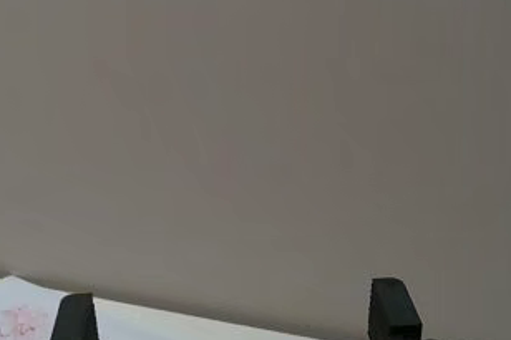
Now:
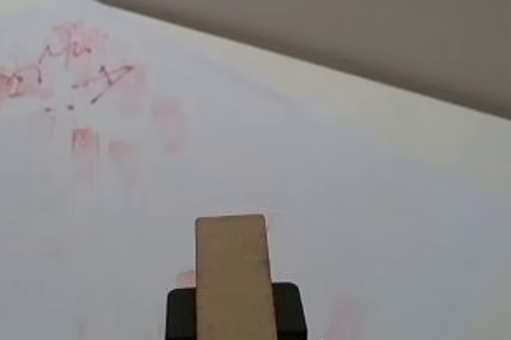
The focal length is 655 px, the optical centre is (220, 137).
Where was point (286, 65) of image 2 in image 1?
[192, 324]
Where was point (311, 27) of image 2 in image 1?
[209, 290]
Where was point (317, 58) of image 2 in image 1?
[218, 314]
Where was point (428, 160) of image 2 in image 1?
out of view
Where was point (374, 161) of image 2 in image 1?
out of view
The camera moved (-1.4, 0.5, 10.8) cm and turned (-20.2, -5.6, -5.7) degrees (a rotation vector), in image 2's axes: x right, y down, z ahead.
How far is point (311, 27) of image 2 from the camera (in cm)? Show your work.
Match in image 1: (209, 290)
Lens distortion: small
Corrected for the turn = (209, 290) rotated by (20.2, 5.6, 5.7) degrees = (270, 58)
Parallax in x = 270 − 311 = -41 px
Pixels from centre = 270 − 220 = 50 px
Depth = (focal length × move right − pixels from centre × move ahead) / parallax = (655 × (-1.4) − 50 × 10.8) / (-41) = (-917 − 540) / (-41) = -1457 / (-41) = 35.5 cm
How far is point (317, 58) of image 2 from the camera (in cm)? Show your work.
Match in image 1: (218, 314)
Lens distortion: small
Corrected for the turn = (218, 314) rotated by (20.2, 5.6, 5.7) degrees = (276, 81)
Parallax in x = 276 − 317 = -41 px
Pixels from centre = 276 − 220 = 56 px
Depth = (focal length × move right − pixels from centre × move ahead) / parallax = (655 × (-1.4) − 56 × 10.8) / (-41) = (-917 − 604.8) / (-41) = -1521.8 / (-41) = 37.1 cm
